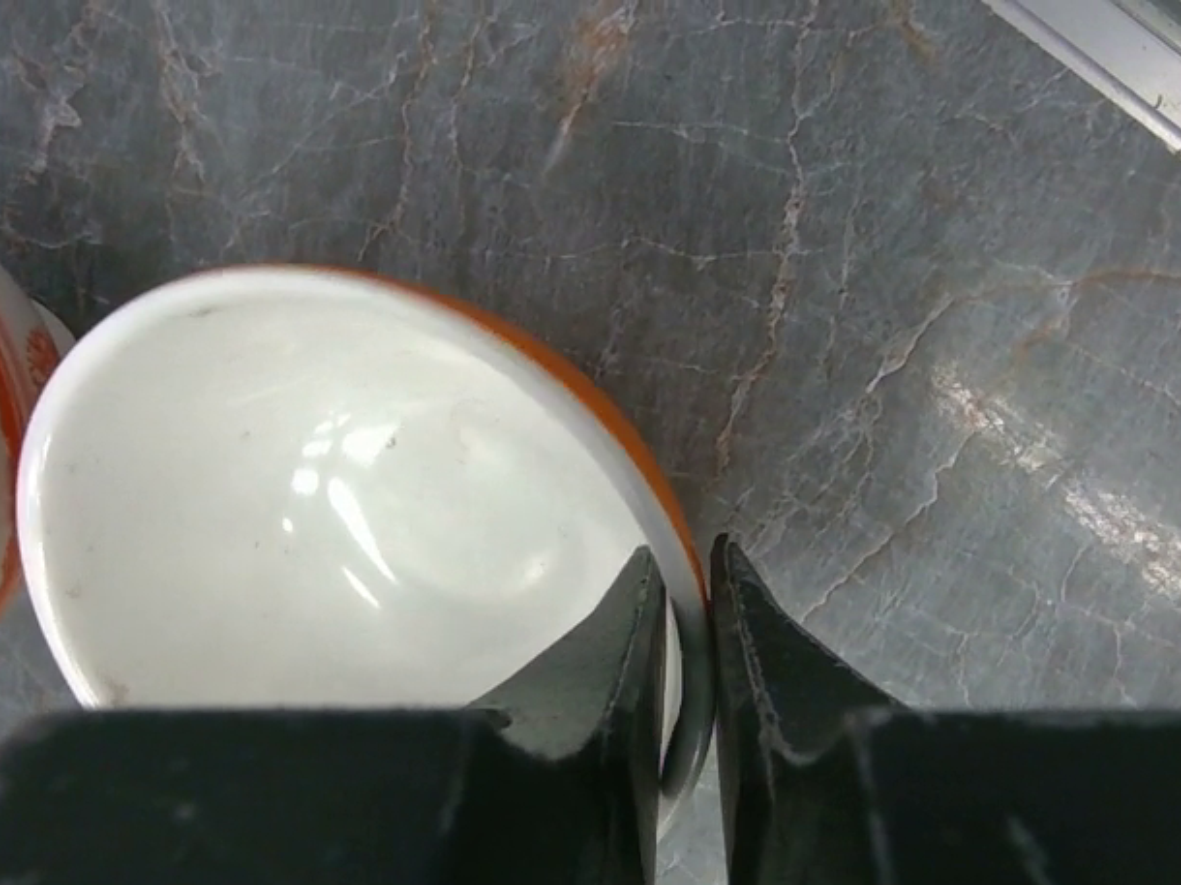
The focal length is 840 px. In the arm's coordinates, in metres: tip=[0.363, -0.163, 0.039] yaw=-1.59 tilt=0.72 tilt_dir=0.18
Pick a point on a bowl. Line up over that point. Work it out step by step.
Bowl: at (345, 494)
Where the gripper would land: (716, 520)
Gap right in the picture: about -0.070 m
Gap up in the picture: about 0.009 m
Picture right, in the arm's axes = (cos(yaw), sin(yaw)) = (cos(-1.59), sin(-1.59)) = (-0.019, -1.000)
Picture up, in the arm's axes = (-sin(yaw), cos(yaw)) = (1.000, -0.019)
Move = gap right * picture right + gap up * picture up = -0.070 * (-0.019, -1.000) + 0.009 * (1.000, -0.019) = (0.010, 0.070) m
Goal = tip + move = (0.363, -0.163) + (0.010, 0.070) = (0.373, -0.093) m
Distance to move = sqrt(0.010^2 + 0.070^2) = 0.071 m
Lined up before moving (within 0.02 m)? 0.071 >= 0.02, so no
